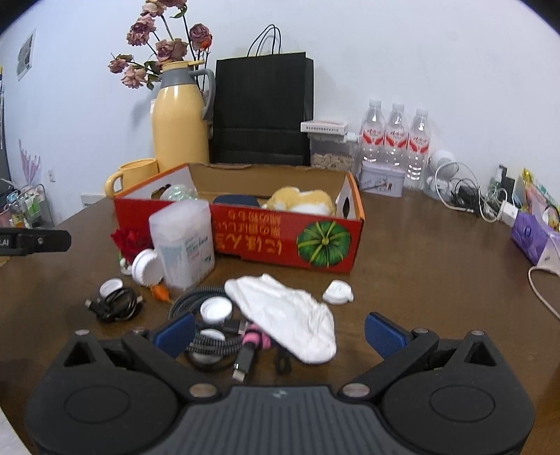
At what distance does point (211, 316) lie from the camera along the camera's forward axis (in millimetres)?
229

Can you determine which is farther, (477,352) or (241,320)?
(241,320)

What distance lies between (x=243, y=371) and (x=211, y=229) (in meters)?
0.18

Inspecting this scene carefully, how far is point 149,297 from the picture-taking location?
255 millimetres

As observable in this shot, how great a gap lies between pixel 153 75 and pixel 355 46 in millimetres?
560

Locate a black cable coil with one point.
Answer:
[116,305]

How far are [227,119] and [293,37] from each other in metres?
0.31

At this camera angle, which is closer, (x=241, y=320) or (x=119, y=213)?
(x=241, y=320)

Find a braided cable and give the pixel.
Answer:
(203, 329)

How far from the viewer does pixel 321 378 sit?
0.18 m

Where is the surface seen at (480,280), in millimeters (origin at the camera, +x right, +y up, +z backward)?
(289, -40, -293)

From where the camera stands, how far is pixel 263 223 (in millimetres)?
282

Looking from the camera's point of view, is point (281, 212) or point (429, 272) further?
point (429, 272)

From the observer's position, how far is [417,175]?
60.9 cm

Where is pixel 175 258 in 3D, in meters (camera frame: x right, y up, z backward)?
(-0.103, -0.005, -0.241)

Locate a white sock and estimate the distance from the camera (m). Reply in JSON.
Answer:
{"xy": [287, 315], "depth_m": 0.209}

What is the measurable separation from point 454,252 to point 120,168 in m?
0.69

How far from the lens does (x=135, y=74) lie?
48.9 centimetres

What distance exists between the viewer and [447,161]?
534 millimetres

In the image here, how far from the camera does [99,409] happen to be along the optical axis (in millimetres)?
39
